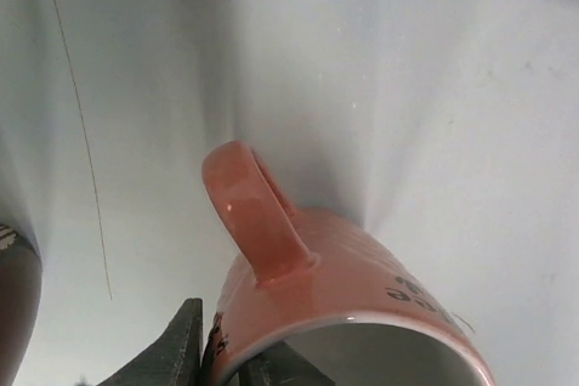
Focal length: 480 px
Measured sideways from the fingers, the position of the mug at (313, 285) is 2.0 cm right.
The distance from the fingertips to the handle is 5.5 cm.
